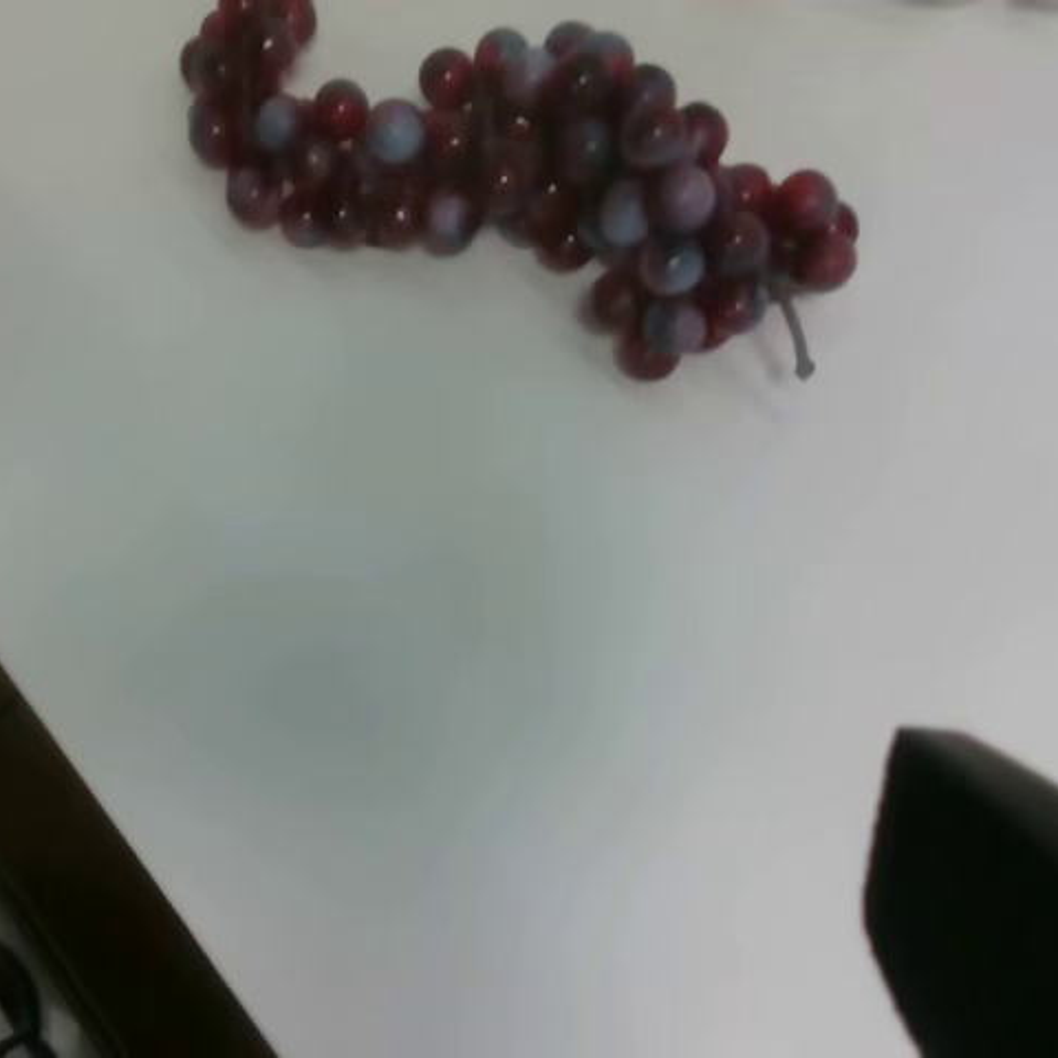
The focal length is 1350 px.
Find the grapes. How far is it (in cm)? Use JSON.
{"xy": [543, 155], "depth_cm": 40.1}
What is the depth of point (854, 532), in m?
0.38
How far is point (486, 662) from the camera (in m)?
0.37
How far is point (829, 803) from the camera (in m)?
0.34
